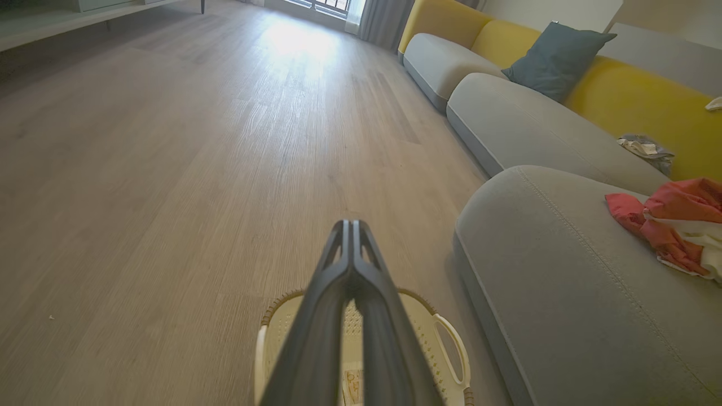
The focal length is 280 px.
Measured from the camera, the farther of the point at <236, 215> and the point at <466, 151> is the point at <466, 151>.
Seen from the camera, the point at <308, 235> lies at a depth of 71.1 centimeters.
The point at <276, 134> appears at a camera distance of 104.0 centimeters.
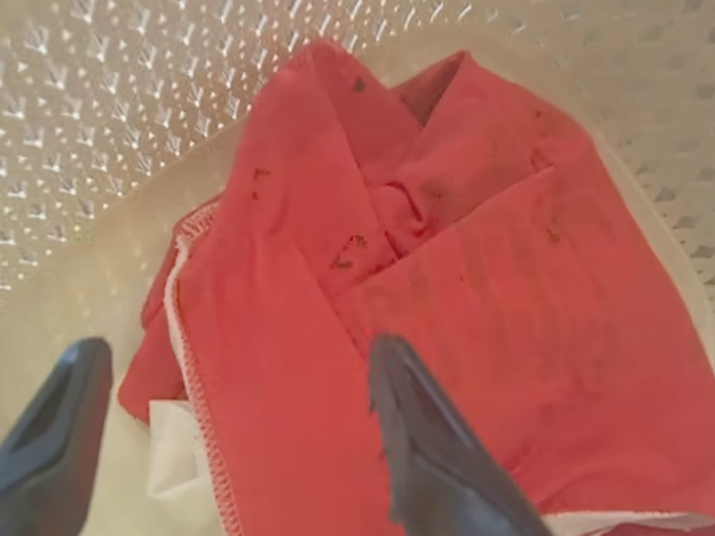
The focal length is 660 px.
Measured from the camera, the farther of the point at <592, 39> and the point at <6, 227> is the point at <592, 39>.
Seen from the camera, the point at <336, 123> lies at a depth of 17.7 centimeters.
The point at <11, 223> appears at a camera distance of 16.1 centimeters.
